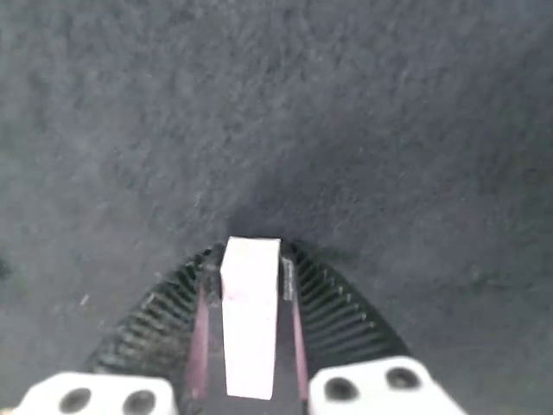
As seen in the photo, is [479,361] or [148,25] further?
[479,361]

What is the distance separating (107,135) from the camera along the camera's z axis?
10.7cm

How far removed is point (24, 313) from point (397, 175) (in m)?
0.145

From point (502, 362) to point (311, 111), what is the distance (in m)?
0.105

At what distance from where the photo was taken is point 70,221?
0.405 ft

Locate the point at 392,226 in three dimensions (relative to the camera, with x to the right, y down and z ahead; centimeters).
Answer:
(3.0, 0.5, 11.0)

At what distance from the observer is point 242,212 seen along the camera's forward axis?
0.114 meters

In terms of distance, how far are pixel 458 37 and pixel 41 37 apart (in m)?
0.099

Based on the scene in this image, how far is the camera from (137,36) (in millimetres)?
94

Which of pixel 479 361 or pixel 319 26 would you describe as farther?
pixel 479 361

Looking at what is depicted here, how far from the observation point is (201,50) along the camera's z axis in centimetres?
9.3

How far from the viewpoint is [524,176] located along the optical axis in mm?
98

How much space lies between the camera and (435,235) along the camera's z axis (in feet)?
0.359

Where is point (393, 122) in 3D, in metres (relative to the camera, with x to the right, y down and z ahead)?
(0.027, -0.021, 0.095)

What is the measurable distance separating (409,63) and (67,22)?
3.21 inches

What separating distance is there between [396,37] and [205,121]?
5.0 cm

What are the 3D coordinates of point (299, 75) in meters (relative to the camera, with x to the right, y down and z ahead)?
(0.004, -0.031, 0.093)

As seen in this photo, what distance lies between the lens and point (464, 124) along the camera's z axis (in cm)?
9.3

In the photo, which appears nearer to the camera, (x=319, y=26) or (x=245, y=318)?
(x=319, y=26)

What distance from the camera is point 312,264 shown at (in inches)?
4.51
